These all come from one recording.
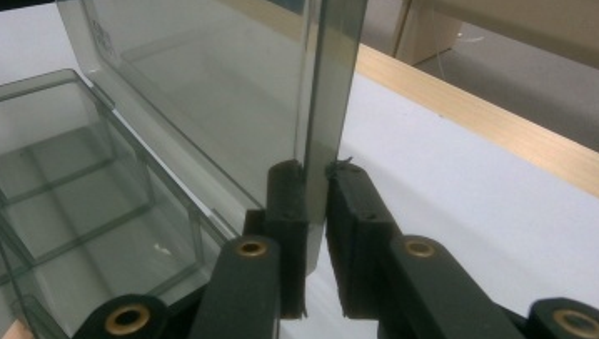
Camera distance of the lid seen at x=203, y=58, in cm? 13.9 cm
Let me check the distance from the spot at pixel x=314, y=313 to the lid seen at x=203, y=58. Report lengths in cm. 11.8 cm
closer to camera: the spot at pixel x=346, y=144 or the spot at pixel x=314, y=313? The spot at pixel x=314, y=313
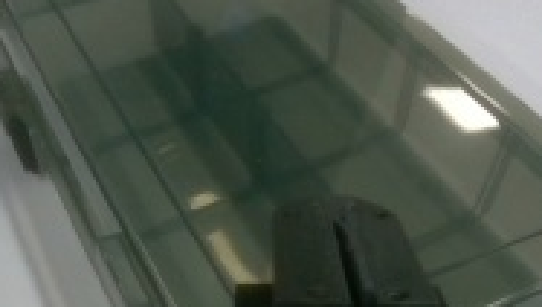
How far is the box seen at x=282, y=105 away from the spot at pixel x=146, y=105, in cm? 5.5 cm
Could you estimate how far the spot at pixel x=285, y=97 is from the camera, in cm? 26.4 cm
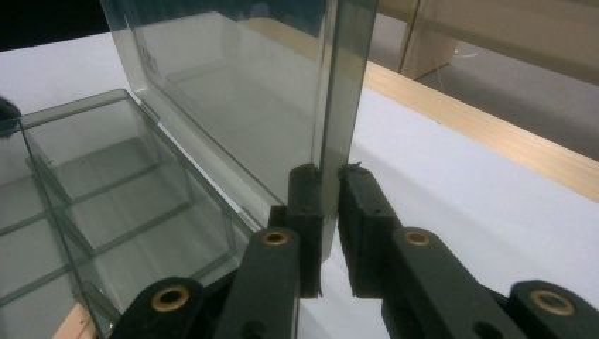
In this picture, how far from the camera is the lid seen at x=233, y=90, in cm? 14.6 cm
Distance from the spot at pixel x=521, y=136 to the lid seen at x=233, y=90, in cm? 30.5 cm
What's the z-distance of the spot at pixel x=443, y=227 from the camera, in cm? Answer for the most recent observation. 19.6 cm
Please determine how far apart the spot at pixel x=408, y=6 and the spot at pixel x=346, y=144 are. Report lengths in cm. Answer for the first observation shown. 140.5 cm
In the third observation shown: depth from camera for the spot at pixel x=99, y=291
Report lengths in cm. 14.7 cm
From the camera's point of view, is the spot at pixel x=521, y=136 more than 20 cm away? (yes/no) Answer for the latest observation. Yes
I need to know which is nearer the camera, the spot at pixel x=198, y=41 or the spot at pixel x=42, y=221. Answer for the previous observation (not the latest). The spot at pixel x=42, y=221
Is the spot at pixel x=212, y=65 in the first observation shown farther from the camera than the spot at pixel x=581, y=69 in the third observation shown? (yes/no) No
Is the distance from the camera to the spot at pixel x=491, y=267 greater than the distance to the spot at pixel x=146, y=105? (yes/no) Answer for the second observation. No
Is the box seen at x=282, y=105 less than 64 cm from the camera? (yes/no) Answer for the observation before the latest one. Yes
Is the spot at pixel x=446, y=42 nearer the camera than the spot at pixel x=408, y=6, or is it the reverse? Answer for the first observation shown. The spot at pixel x=408, y=6
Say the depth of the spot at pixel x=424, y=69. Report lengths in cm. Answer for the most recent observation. 166.4 cm
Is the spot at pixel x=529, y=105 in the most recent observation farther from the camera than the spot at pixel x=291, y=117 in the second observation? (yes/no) Yes
